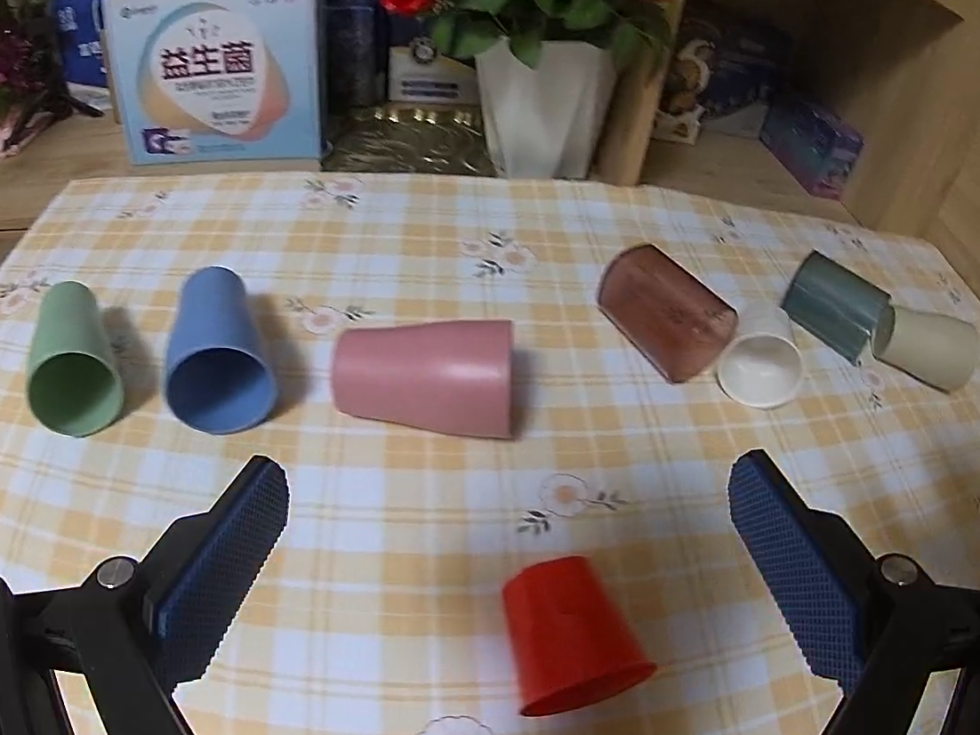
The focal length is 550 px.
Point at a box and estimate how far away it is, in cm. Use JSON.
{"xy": [220, 69], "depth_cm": 53.0}
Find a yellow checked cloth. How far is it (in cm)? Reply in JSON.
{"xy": [376, 510], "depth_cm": 29.1}
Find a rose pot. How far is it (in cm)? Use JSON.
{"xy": [541, 109], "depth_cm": 54.3}
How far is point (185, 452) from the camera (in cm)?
29.3
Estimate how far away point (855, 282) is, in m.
0.42
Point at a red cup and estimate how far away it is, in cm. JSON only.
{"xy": [572, 634], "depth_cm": 20.1}
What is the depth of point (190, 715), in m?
0.18
